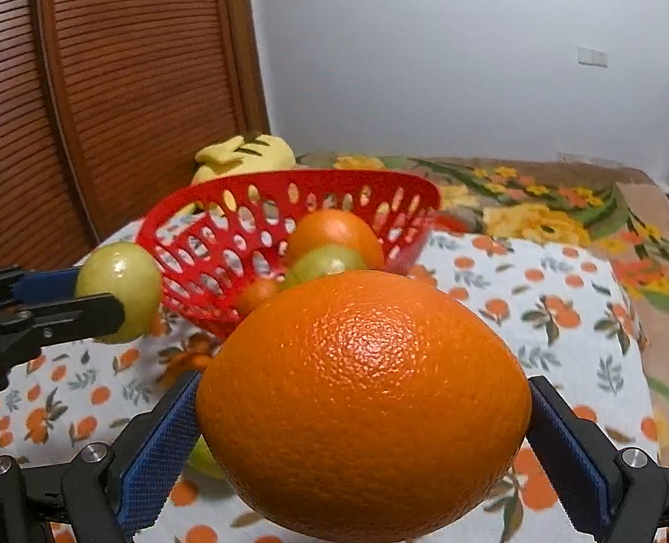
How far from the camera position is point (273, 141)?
49.65 inches

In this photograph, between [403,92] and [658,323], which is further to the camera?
[403,92]

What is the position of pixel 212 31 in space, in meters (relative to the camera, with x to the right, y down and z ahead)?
(-0.439, -0.822, 1.087)

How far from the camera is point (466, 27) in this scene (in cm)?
162.6

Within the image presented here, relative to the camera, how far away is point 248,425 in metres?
0.079

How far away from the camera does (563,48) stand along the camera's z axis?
1.469 m

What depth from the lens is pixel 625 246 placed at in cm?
78.4

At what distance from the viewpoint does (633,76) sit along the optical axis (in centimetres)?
135.7

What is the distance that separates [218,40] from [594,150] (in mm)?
1947

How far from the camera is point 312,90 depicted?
2.177 m

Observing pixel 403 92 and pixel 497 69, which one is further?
pixel 403 92

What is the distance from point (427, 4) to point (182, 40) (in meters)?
1.353

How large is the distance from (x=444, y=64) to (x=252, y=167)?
1335 millimetres

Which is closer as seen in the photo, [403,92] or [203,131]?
[203,131]

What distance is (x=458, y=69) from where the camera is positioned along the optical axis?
1780 mm

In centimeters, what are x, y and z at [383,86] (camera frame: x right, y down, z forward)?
(26.8, -106.1, 200.4)

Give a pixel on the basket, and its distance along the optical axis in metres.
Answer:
(225, 250), 0.373 metres

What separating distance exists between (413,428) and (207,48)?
1.369 meters
